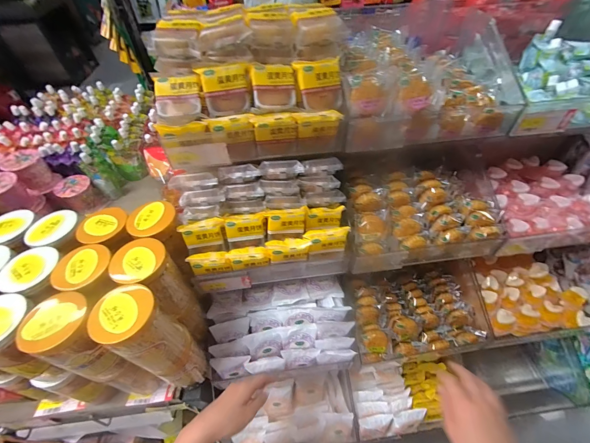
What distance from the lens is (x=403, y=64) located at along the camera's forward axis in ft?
1.534

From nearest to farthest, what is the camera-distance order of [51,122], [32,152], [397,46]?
[397,46], [32,152], [51,122]

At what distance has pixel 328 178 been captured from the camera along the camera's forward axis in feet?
1.651

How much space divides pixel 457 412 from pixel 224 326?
435 millimetres

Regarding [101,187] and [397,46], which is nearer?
[397,46]

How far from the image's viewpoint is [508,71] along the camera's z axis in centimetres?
49.4

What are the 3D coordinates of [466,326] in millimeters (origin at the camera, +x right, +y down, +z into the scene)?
(413, 252, 664)

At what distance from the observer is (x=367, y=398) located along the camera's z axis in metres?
0.713

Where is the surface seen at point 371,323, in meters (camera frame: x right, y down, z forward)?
(0.169, 0.225, 0.608)

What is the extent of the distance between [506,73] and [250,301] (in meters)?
0.659

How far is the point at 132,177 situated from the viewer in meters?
0.965

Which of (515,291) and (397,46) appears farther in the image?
(515,291)

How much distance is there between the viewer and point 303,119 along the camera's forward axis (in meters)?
0.428

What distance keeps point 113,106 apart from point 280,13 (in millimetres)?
903

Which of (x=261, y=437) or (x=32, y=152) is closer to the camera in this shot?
(x=261, y=437)

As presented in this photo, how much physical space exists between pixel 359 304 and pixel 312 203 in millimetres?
265

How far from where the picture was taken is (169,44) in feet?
1.301

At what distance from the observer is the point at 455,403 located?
0.386 m

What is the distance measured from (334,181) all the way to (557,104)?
0.454 meters

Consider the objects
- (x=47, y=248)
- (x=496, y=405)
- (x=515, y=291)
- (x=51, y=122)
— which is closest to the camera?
(x=496, y=405)

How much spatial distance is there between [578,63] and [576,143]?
0.643ft

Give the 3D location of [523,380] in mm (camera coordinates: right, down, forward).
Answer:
(724, 504, 879)

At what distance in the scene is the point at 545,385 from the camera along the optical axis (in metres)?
0.827
